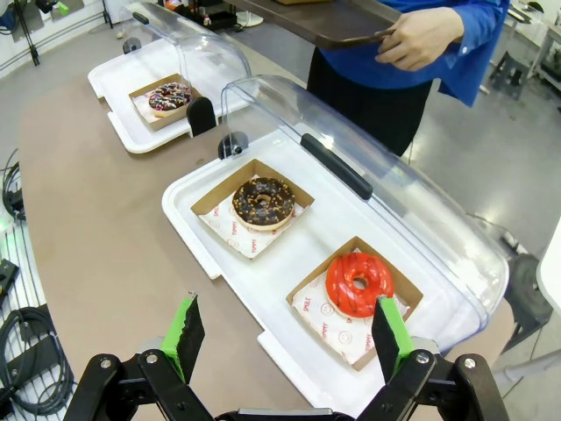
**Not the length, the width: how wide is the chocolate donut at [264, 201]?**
9.3cm

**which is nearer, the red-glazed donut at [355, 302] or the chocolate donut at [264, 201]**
the red-glazed donut

